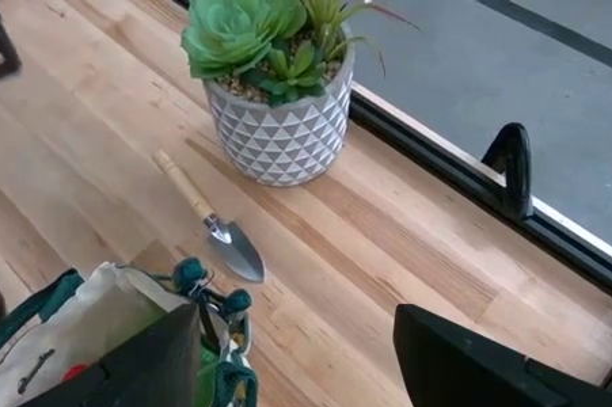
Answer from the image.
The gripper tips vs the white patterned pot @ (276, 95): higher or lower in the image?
Lower.
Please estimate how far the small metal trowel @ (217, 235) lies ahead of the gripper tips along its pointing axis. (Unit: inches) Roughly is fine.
12 inches.
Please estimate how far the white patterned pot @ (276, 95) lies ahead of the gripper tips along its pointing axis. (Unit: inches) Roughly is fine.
10 inches.
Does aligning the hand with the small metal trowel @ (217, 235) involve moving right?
No.
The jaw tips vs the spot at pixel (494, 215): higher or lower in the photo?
Lower.
